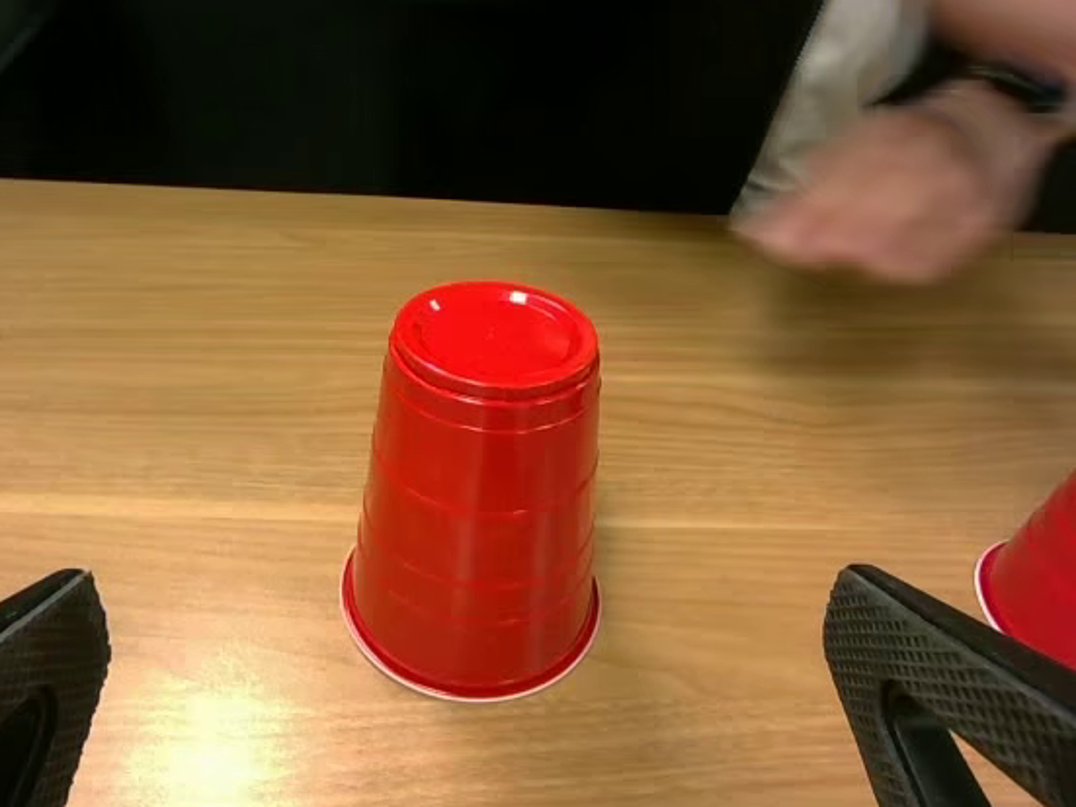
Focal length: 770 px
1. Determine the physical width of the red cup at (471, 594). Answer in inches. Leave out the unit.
2.8
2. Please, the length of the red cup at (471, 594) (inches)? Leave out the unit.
5.4
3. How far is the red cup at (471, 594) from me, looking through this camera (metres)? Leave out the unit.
0.231
